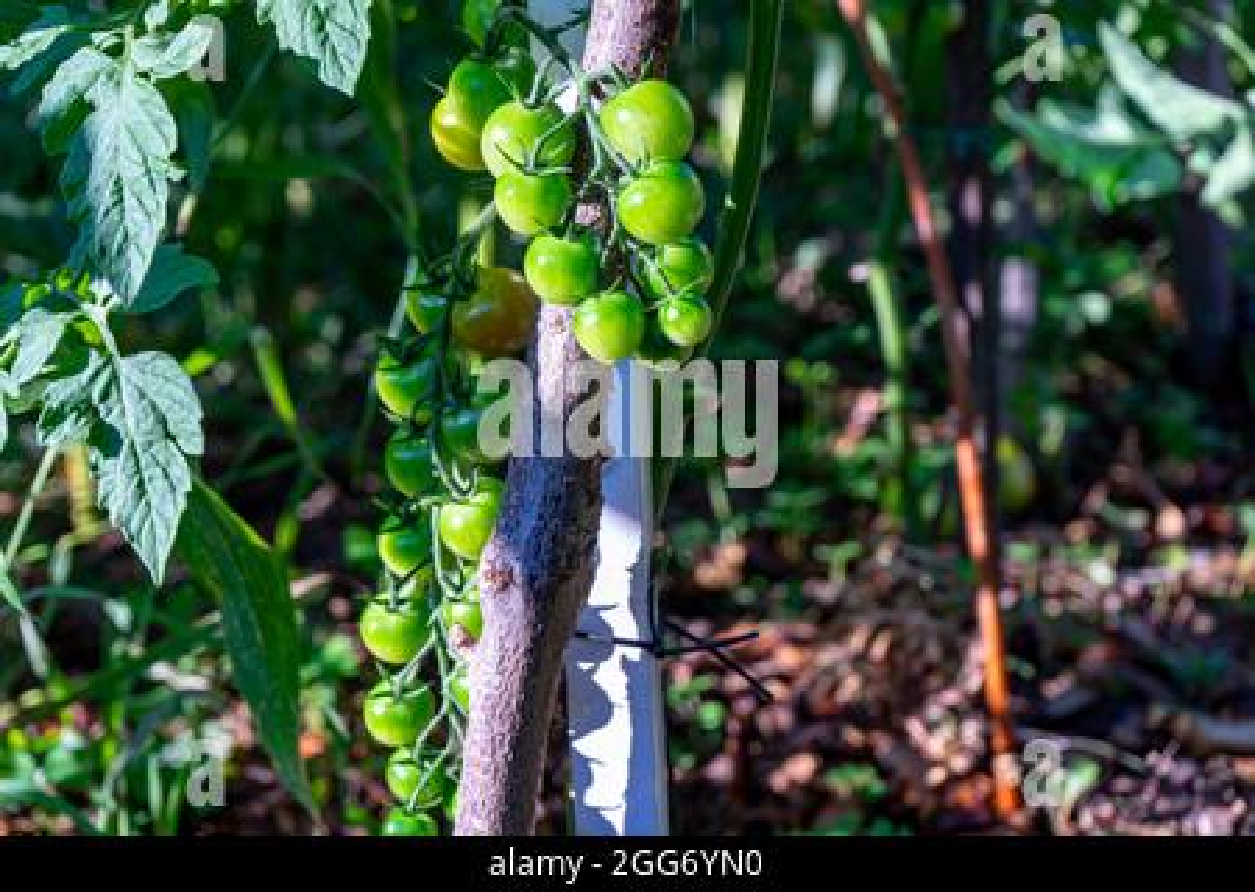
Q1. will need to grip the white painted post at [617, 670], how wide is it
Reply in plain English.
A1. 2.8 cm, roughly.

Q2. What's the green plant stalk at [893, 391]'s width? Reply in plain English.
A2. Something like 1.0 cm.

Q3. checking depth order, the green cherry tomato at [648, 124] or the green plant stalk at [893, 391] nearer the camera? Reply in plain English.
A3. The nearer one is the green cherry tomato.

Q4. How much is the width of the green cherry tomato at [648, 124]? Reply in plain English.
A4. Just about 2.6 cm.

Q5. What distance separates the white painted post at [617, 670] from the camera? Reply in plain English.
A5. I'd estimate 86.5 cm.

